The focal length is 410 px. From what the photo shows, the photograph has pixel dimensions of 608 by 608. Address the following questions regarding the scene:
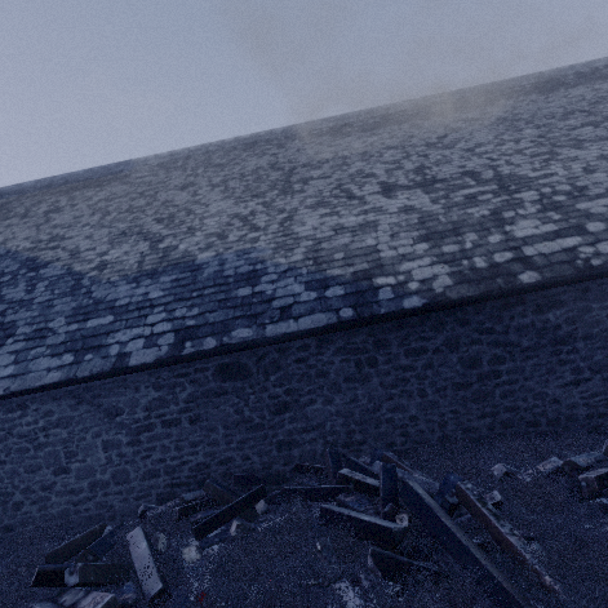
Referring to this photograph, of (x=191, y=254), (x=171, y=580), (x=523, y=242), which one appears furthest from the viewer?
(x=191, y=254)

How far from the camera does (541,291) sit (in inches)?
277

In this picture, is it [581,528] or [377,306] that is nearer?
[581,528]

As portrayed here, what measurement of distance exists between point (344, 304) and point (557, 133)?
799 centimetres

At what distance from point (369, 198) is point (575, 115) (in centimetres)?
668

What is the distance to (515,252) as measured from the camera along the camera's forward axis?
742cm

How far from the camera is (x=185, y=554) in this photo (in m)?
5.87

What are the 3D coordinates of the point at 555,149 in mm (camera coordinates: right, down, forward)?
(6238, -3846, 9771)

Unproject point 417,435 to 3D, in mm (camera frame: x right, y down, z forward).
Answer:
(1999, 2284, 7276)

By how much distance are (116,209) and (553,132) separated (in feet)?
39.5

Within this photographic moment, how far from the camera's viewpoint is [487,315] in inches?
279

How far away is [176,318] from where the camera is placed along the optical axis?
8.04 m

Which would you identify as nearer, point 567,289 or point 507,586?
point 507,586

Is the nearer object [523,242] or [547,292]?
[547,292]

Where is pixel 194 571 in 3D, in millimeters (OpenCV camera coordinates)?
(-1372, 3355, 5468)

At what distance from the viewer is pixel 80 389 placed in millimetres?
7716

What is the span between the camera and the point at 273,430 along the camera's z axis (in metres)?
7.46

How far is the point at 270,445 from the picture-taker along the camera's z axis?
24.5 ft

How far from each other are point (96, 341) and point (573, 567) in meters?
7.90

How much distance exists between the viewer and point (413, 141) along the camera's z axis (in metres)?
11.5

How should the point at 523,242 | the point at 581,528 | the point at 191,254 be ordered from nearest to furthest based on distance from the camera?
the point at 581,528, the point at 523,242, the point at 191,254

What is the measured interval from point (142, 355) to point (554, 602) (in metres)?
6.57

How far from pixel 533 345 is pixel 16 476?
9.50m
